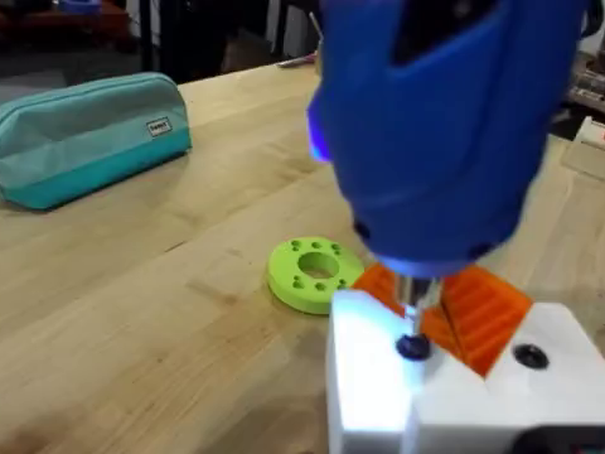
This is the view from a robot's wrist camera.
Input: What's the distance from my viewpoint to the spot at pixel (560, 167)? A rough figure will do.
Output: 68 cm.
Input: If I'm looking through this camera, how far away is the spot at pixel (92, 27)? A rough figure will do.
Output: 211 cm.
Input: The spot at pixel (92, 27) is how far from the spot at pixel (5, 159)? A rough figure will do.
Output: 205 cm.
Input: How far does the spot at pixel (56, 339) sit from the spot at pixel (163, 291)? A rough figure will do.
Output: 8 cm.
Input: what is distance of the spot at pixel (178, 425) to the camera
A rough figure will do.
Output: 28 cm.
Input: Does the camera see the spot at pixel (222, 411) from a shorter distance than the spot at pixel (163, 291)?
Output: Yep.
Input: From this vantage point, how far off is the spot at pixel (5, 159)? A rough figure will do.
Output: 38 cm.
